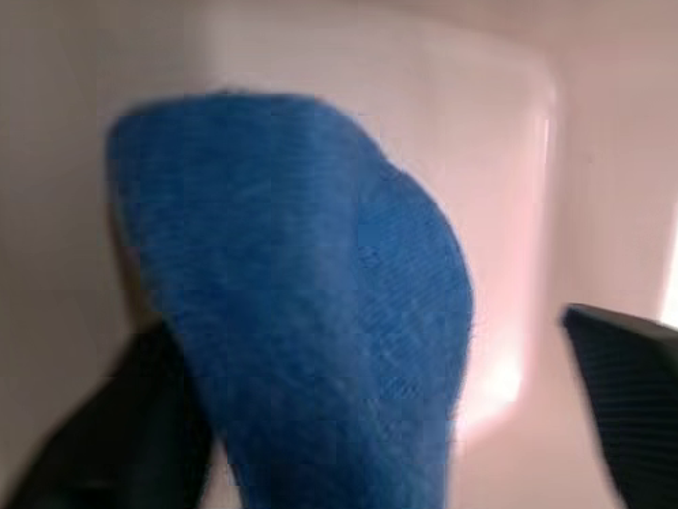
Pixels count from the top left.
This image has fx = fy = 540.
What's the straight distance from the spot at column 554, row 170 over to the folded blue sock near column 319, row 336 in metres? Leave out the unit.
Answer: 0.167
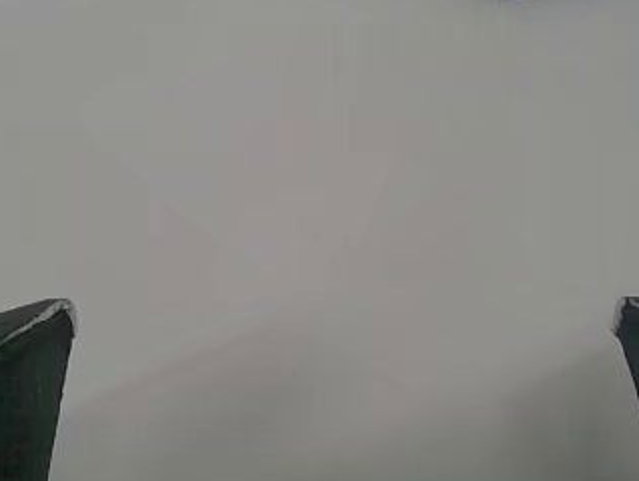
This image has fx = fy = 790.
What's the straight distance from the spot at column 43, row 377 over to the spot at column 375, row 433 in metres? Leave out the unit.
Answer: 0.052
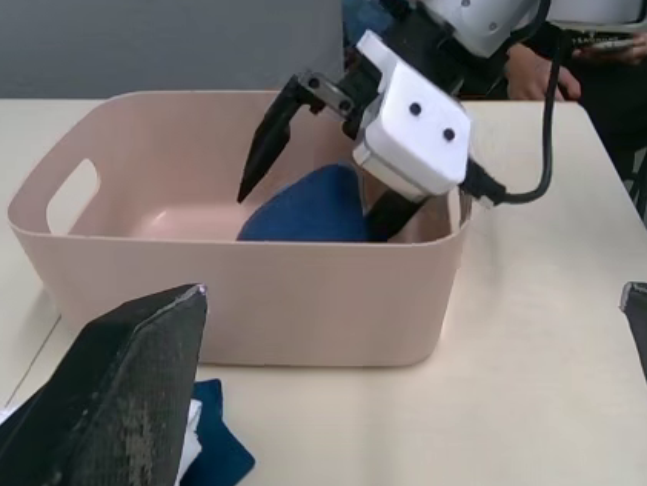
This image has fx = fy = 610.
What's the straight distance from the spot at column 434, row 166 over to the spot at column 633, row 334 in metres? Leave out the unit.
Answer: 0.164
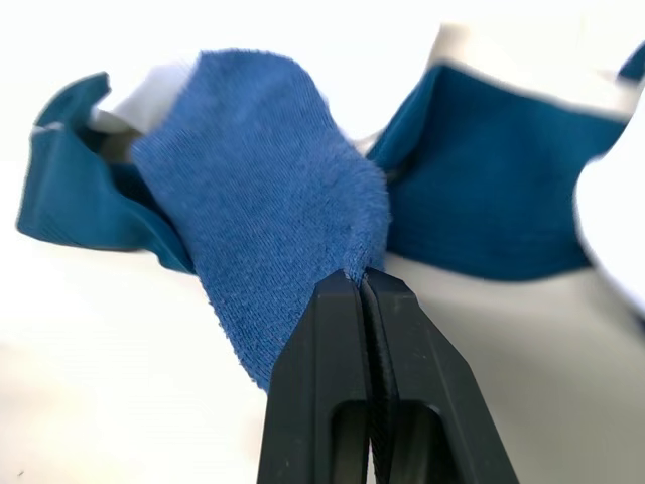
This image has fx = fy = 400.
What's the straight distance from the spot at column 326, row 266 over to the blue sock near column 273, row 227 in metres? Leave out the unit.
Answer: 0.028
